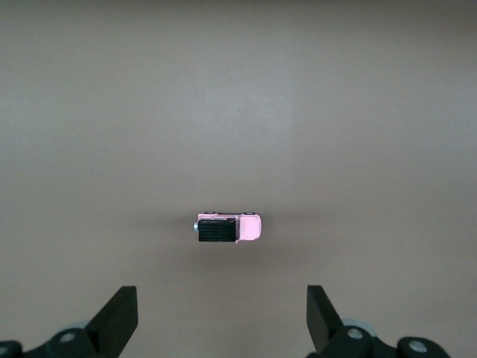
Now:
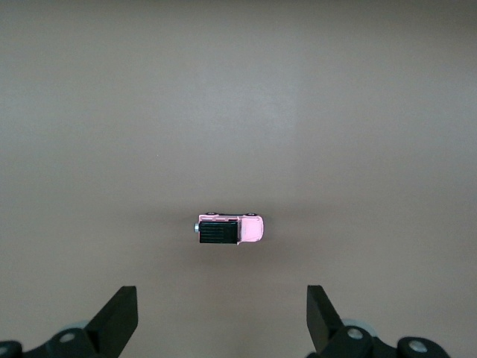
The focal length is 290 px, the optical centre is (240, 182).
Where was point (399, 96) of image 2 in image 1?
[394, 96]
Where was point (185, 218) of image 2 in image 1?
[185, 218]
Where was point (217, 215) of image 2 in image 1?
[215, 214]
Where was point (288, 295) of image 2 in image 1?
[286, 293]
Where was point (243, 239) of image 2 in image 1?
[241, 238]
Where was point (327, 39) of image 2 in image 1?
[322, 41]
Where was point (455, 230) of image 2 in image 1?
[450, 228]
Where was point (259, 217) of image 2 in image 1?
[257, 216]
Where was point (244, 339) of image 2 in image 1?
[243, 337]
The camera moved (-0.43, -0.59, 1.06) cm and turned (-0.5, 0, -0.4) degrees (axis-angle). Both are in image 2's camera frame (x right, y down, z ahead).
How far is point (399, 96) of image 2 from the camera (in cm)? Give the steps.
Match in image 1: (394, 96)
Lens distortion: small
Corrected for the turn = (394, 96) rotated by (0.5, 0, 0.4) degrees = (395, 94)
Disparity in x = 395 - 399 = -4 px, too small to triangulate
Depth by eye ≈ 56.6 cm
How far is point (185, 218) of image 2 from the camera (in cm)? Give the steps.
Match in image 1: (185, 218)
Lens distortion: small
Corrected for the turn = (185, 218) rotated by (0.5, 0, 0.4) degrees = (185, 215)
Disparity in y = 215 - 218 = -3 px, too small to triangulate
Depth by eye ≈ 58.8 cm
